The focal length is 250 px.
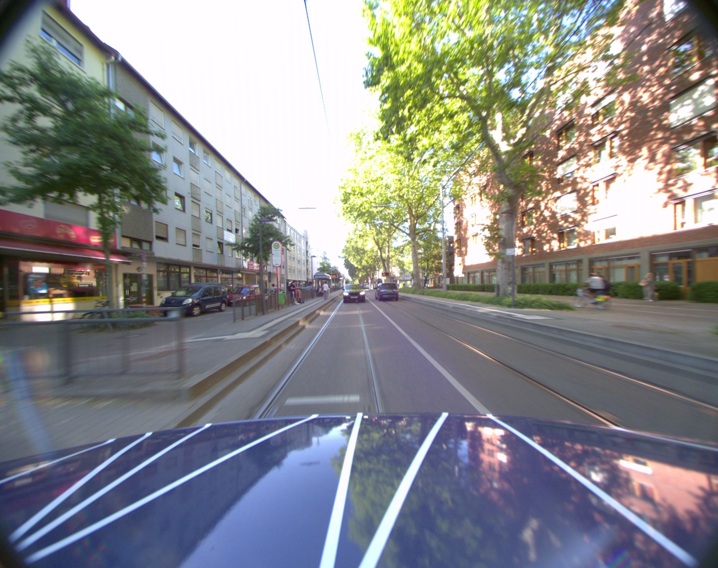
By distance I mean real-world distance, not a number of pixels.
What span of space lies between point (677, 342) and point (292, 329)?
937 centimetres

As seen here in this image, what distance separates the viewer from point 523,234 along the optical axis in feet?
92.7

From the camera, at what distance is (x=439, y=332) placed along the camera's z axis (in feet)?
28.5

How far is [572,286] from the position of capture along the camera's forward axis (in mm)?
20062

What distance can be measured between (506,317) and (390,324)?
14.5ft

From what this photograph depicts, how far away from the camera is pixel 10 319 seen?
10.3m

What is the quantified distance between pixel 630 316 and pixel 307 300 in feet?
71.4

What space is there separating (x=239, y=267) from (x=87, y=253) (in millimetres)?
17846

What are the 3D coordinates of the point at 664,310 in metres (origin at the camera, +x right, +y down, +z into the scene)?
(14.06, 1.10, 11.65)

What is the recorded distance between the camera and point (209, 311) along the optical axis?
15223 millimetres

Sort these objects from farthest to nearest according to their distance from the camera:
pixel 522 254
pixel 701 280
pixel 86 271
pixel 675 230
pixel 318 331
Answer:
pixel 522 254 > pixel 675 230 > pixel 701 280 > pixel 86 271 > pixel 318 331

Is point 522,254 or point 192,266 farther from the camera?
point 522,254

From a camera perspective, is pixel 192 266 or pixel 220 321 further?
pixel 192 266

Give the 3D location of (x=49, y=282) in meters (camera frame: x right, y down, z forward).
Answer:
(-14.54, -0.20, 11.78)

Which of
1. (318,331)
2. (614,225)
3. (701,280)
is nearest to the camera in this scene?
(318,331)

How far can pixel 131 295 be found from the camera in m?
17.2

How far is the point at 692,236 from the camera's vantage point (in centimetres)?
1426

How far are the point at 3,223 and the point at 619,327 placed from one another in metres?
21.0

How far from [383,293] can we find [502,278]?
10776 millimetres

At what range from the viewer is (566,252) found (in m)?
22.7

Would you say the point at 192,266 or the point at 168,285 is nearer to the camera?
the point at 168,285

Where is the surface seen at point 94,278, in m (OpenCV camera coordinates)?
(-14.49, -0.44, 13.73)

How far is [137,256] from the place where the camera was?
1431 cm
